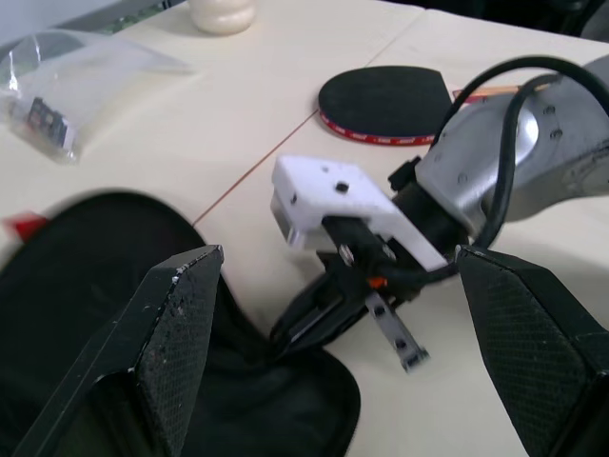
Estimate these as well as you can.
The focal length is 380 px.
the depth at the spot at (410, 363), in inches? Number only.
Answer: 6.8
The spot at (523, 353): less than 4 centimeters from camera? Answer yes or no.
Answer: no
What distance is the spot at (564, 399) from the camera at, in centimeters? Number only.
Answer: 6.0
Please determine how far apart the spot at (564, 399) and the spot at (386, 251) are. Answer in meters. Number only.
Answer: 0.112
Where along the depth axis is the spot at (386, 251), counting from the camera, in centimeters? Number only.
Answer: 17.1
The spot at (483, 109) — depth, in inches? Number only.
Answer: 7.4
